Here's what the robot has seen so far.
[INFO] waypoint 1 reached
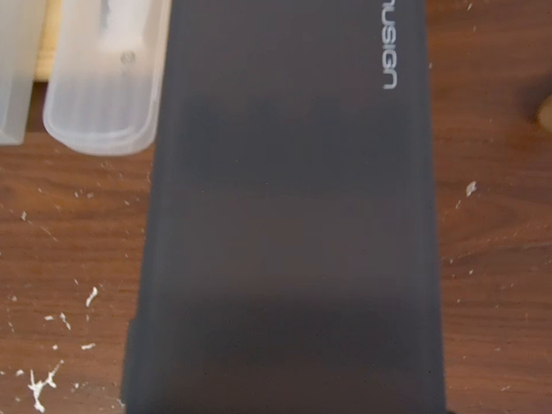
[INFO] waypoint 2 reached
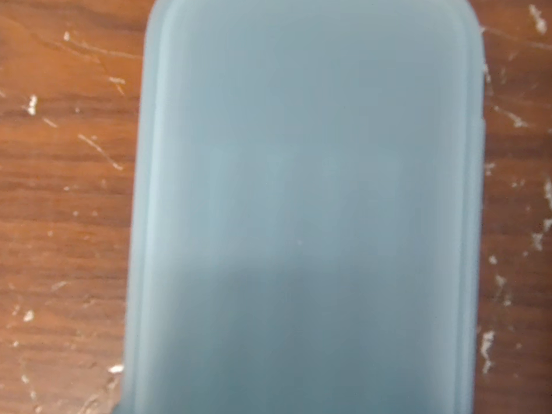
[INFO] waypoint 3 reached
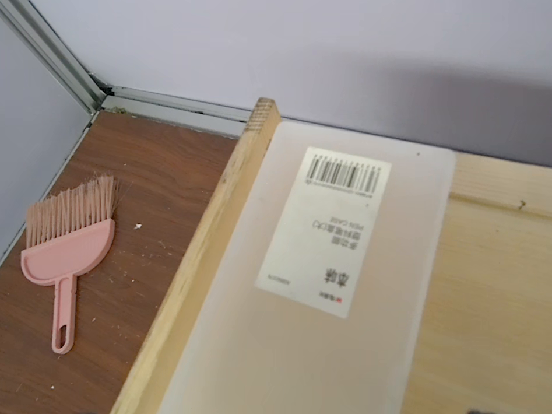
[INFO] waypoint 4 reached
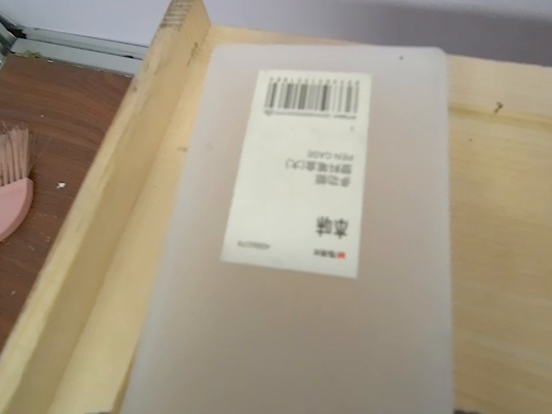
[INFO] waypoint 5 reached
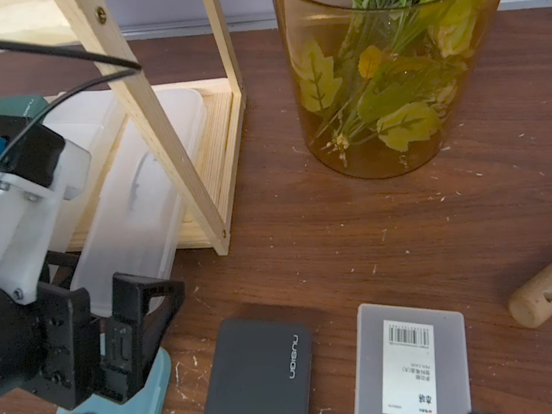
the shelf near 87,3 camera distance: 161 mm
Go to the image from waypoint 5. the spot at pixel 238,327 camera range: 292 mm
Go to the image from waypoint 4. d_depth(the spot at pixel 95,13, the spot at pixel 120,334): 284 mm
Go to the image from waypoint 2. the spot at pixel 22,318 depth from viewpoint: 113 mm
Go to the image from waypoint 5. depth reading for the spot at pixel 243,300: 327 mm
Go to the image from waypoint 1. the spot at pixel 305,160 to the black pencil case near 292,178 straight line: 5 mm
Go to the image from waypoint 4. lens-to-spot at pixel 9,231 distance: 395 mm
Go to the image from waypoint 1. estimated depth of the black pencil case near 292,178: 98 mm
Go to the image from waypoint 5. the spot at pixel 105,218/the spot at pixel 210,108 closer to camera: The spot at pixel 105,218
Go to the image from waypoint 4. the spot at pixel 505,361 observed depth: 103 mm
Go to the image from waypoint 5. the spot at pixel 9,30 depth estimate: 162 mm
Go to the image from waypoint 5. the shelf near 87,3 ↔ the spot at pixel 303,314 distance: 242 mm
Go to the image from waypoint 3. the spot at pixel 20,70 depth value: 512 mm
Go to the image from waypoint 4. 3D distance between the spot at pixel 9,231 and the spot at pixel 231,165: 394 mm
